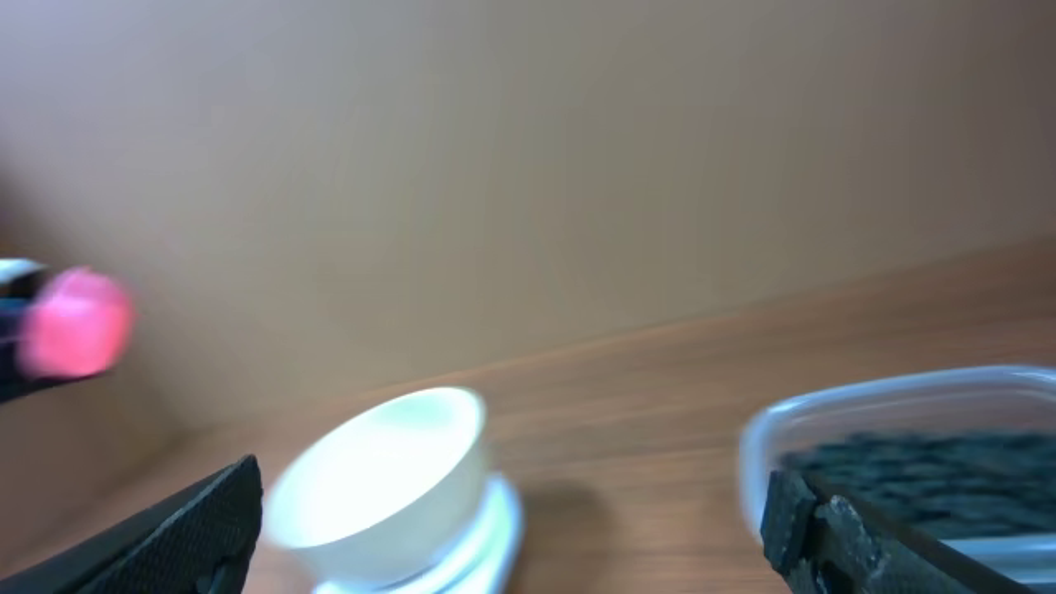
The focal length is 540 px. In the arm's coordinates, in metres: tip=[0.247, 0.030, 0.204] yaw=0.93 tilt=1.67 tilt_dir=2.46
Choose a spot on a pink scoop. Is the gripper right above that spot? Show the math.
Pink scoop: at (78, 314)
Spot straight below the gripper: below the picture
Error right in the picture ≈ -0.294 m
Error up in the picture ≈ 0.246 m
Picture right, in the arm's axes = (cos(yaw), sin(yaw)) = (cos(0.93), sin(0.93)) = (0.598, 0.802)
Picture up, in the arm's axes = (-sin(yaw), cos(yaw)) = (-0.802, 0.598)
Move = error right × picture right + error up × picture up = -0.294 × (0.598, 0.802) + 0.246 × (-0.802, 0.598) = (-0.373, -0.089) m
New position = tip + move = (0.247, 0.030) + (-0.373, -0.089) = (-0.126, -0.059) m
Distance to move = √((-0.373)² + (-0.089)²) = 0.383 m
Lined up (within 0.02 m)? 0.383 ≥ 0.02, so no
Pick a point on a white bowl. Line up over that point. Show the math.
White bowl: at (386, 456)
Spot straight below the gripper: below the picture
Error right in the picture ≈ -0.187 m
Error up in the picture ≈ 0.311 m
Picture right, in the arm's axes = (cos(yaw), sin(yaw)) = (cos(0.93), sin(0.93)) = (0.598, 0.802)
Picture up, in the arm's axes = (-sin(yaw), cos(yaw)) = (-0.802, 0.598)
Move = error right × picture right + error up × picture up = -0.187 × (0.598, 0.802) + 0.311 × (-0.802, 0.598) = (-0.361, 0.036) m
New position = tip + move = (0.247, 0.030) + (-0.361, 0.036) = (-0.114, 0.066) m
Distance to move = √((-0.361)² + 0.036²) = 0.363 m
Lined up before moving (within 0.02 m)? 0.363 ≥ 0.02, so no
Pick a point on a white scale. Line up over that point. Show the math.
White scale: at (471, 571)
Spot straight below the gripper: below the picture
Error right in the picture ≈ -0.113 m
Error up in the picture ≈ 0.197 m
Picture right, in the arm's axes = (cos(yaw), sin(yaw)) = (cos(0.93), sin(0.93)) = (0.598, 0.802)
Picture up, in the arm's axes = (-sin(yaw), cos(yaw)) = (-0.802, 0.598)
Move = error right × picture right + error up × picture up = -0.113 × (0.598, 0.802) + 0.197 × (-0.802, 0.598) = (-0.226, 0.027) m
New position = tip + move = (0.247, 0.030) + (-0.226, 0.027) = (0.021, 0.057) m
Distance to move = √((-0.226)² + 0.027²) = 0.228 m
Lined up before moving (within 0.02 m)? 0.228 ≥ 0.02, so no
